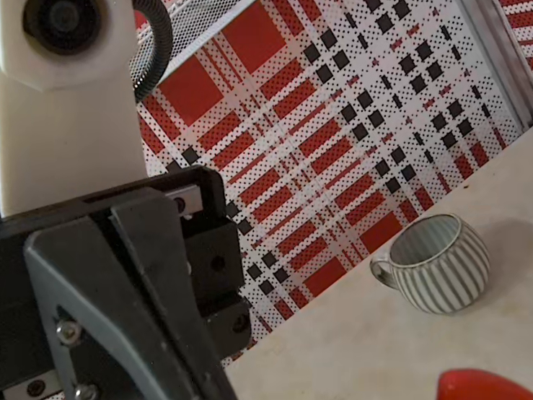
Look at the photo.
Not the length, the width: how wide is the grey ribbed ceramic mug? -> ~9.6cm
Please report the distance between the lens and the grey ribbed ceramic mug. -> ~50.3cm
